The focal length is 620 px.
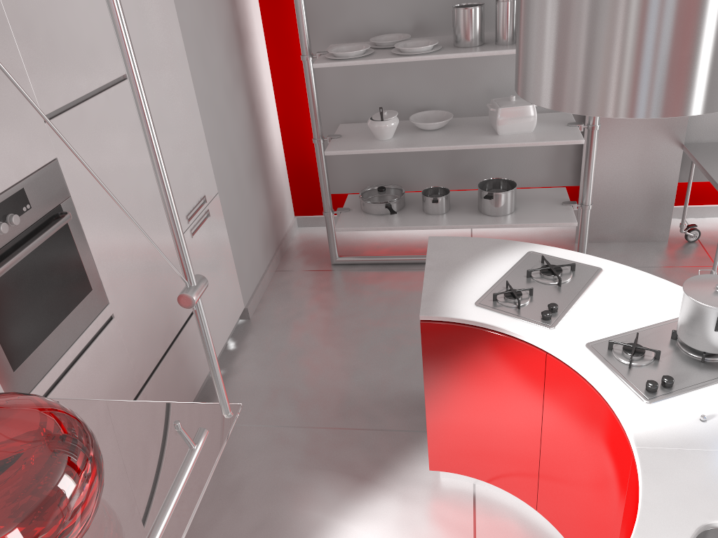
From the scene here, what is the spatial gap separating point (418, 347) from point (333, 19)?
208cm

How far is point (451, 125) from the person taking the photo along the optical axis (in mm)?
3876

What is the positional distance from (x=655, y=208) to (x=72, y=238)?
353 centimetres

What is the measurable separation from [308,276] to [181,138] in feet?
5.00

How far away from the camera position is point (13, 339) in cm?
191

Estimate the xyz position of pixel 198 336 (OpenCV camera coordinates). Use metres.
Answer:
(-0.82, 0.35, 3.20)

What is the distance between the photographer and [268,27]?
4.24m

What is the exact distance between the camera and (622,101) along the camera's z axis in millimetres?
1459

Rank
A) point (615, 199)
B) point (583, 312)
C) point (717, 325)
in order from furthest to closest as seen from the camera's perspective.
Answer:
point (615, 199) → point (583, 312) → point (717, 325)

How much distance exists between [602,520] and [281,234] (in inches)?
124

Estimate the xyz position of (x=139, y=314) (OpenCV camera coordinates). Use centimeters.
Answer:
(-93, 19, 263)

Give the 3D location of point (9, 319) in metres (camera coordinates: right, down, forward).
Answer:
(-1.06, 0.15, 1.89)

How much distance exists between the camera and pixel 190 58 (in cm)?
313

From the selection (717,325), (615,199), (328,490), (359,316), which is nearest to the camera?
(717,325)

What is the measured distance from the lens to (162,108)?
2.84m

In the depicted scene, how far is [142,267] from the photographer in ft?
8.72

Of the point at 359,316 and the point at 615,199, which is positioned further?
the point at 615,199

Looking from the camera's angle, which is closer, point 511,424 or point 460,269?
point 511,424

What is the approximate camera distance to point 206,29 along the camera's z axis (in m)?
3.33

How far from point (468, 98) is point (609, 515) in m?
2.80

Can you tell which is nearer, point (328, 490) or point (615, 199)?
point (328, 490)

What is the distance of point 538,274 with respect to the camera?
233cm

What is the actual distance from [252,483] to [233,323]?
3.75ft
